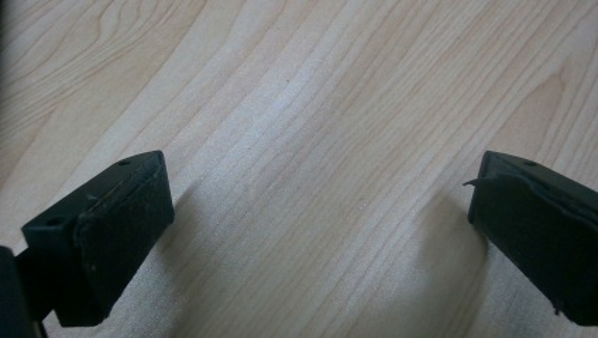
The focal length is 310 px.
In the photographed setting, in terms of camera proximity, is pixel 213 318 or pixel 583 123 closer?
pixel 213 318

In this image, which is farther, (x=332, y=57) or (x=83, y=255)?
(x=332, y=57)

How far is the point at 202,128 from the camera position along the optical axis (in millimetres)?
107

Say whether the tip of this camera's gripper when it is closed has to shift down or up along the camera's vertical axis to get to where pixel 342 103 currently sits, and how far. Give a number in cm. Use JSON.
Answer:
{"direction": "up", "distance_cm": 2.6}

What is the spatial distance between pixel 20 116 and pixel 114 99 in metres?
0.033

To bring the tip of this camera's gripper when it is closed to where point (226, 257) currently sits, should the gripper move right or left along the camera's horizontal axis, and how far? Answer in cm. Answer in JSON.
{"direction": "left", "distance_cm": 3.2}

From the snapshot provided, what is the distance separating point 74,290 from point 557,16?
0.190m

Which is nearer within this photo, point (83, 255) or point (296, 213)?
point (83, 255)

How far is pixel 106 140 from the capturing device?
0.346 ft

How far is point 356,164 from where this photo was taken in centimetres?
10.3

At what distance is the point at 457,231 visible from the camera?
0.095 metres

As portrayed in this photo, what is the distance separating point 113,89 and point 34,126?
0.095 ft

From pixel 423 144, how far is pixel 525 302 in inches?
2.16

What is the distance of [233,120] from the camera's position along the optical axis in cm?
10.9

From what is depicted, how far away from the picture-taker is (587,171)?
10.3 centimetres

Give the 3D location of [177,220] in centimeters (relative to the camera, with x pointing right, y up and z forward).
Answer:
(-3.8, -1.6, 9.5)

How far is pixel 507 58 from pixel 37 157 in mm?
177

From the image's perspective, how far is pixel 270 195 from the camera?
0.098 meters

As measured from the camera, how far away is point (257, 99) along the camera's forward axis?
11.2 cm

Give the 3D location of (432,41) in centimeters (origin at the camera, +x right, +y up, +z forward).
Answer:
(5.4, 5.2, 12.4)

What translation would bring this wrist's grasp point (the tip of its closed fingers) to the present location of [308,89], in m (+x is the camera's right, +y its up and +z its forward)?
(-0.007, 0.032, 0.002)

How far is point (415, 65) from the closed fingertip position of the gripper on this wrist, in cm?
5.6

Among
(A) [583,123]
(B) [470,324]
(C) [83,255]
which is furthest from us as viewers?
(A) [583,123]

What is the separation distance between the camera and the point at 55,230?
0.050 meters

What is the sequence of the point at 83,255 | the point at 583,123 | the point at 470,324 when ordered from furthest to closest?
the point at 583,123
the point at 470,324
the point at 83,255

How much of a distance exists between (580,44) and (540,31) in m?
0.015

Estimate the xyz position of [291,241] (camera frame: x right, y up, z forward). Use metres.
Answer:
(-0.002, -0.022, 0.093)
